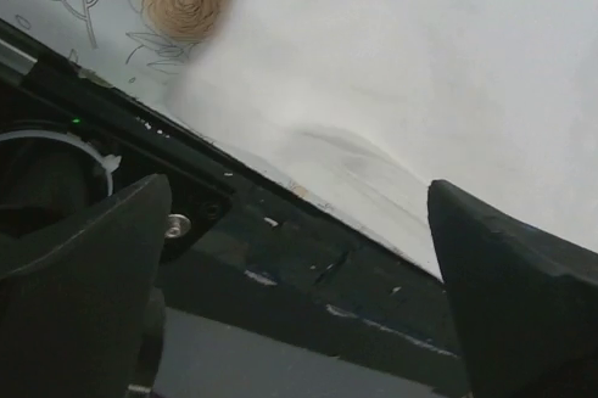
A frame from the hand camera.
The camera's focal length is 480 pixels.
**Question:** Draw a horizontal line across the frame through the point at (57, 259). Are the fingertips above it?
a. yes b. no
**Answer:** a.

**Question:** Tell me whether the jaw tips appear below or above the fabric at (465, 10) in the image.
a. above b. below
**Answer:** b.

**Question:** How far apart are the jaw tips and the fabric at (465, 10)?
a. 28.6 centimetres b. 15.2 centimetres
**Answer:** b.

